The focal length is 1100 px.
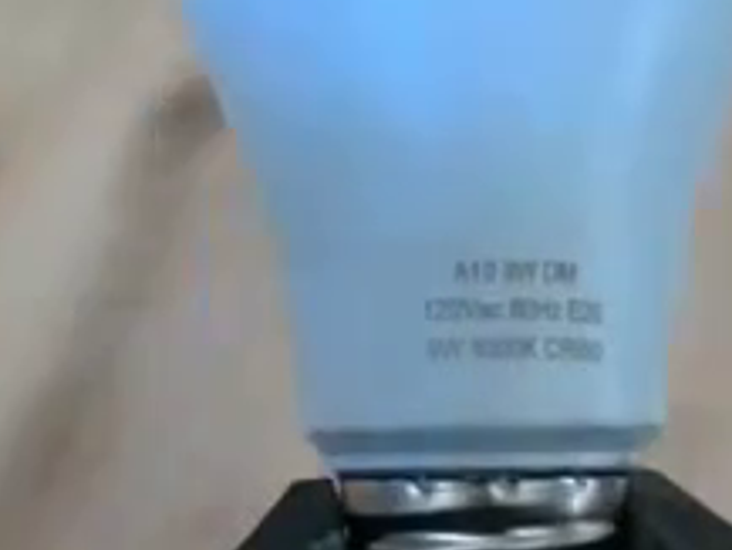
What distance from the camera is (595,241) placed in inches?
3.60

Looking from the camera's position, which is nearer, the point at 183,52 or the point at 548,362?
the point at 548,362

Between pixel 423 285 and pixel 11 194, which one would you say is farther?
pixel 11 194

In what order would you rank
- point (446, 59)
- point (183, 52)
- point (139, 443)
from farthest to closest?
point (183, 52) → point (139, 443) → point (446, 59)

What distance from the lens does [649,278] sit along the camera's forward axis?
9.5 cm

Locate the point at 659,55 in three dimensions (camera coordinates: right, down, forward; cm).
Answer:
(2.4, -1.8, 9.2)

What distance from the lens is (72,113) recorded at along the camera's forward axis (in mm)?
218

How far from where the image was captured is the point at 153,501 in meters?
0.19

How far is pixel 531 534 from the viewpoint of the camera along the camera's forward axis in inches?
3.54

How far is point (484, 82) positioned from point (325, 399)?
1.19 inches

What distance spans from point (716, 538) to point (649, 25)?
0.138 feet

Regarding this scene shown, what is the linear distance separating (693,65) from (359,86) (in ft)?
0.10

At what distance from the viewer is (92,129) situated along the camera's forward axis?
0.714ft

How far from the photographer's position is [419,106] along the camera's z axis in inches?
3.50

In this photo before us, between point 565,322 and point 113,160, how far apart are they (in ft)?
0.47

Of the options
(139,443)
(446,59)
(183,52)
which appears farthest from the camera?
(183,52)

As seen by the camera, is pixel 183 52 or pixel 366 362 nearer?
pixel 366 362

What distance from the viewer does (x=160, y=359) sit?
0.20 meters

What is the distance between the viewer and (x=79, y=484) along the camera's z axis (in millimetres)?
188

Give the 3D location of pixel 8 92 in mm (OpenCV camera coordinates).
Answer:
(-70, -36, 216)

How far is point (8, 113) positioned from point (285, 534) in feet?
0.49

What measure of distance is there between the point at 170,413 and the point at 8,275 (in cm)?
3.9

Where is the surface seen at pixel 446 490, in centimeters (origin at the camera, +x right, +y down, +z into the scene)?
(0.7, 1.8, 9.1)
